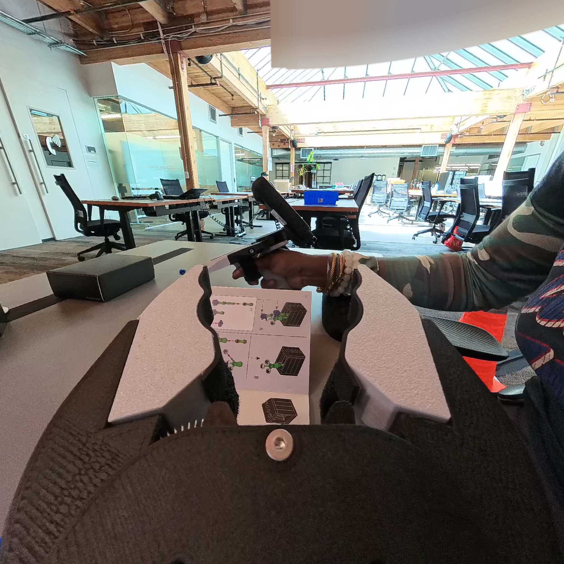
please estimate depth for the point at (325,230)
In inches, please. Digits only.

88.5

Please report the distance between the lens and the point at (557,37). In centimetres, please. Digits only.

398.0

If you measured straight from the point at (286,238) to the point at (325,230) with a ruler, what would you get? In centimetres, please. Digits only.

197.9

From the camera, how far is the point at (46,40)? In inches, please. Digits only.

142.7

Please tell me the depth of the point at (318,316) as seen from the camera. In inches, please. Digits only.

13.8

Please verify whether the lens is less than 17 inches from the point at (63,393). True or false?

true

